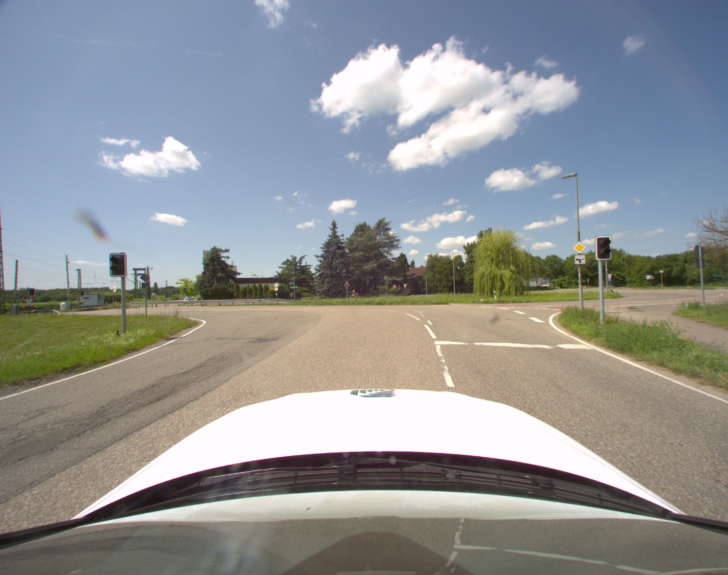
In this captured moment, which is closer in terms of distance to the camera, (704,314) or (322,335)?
(322,335)

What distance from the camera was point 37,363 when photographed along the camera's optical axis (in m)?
5.82

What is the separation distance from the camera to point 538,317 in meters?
12.0

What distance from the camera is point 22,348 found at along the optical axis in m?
8.83

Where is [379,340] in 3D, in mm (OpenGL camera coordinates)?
(299, -1503, -7515)

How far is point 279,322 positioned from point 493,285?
3034 centimetres

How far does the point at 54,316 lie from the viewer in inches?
920

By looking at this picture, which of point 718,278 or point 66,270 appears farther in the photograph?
point 718,278

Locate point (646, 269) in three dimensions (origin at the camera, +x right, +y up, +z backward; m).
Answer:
(63.70, 3.79, -62.57)

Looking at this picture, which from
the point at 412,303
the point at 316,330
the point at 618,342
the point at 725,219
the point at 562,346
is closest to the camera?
the point at 618,342

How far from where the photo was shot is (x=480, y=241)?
36.6 m

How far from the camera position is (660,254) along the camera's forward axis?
5727cm

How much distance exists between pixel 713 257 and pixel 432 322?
217 feet

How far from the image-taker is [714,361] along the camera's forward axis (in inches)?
177

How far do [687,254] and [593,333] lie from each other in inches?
2992

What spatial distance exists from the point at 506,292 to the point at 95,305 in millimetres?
58896

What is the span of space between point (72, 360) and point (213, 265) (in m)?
47.0

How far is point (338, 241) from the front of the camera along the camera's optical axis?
5016cm

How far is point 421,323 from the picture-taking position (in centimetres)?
1099

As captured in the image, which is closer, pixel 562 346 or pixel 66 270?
pixel 562 346

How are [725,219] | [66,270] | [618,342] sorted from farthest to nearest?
[725,219]
[66,270]
[618,342]

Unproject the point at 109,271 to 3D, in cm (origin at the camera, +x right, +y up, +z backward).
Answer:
(-856, 46, -899)

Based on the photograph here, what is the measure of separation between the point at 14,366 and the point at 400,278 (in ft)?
169
